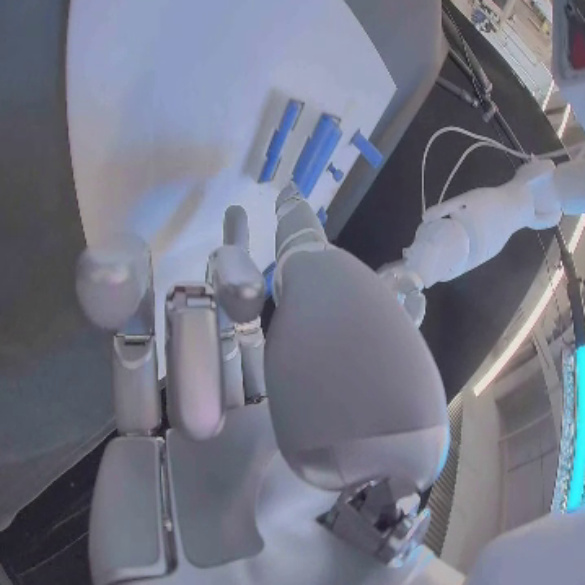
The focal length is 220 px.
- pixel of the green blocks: no green blocks in view
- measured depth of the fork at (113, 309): not in the image
- the spot at pixel (295, 62) observed depth: 4.2 inches
- blocks visible: yep
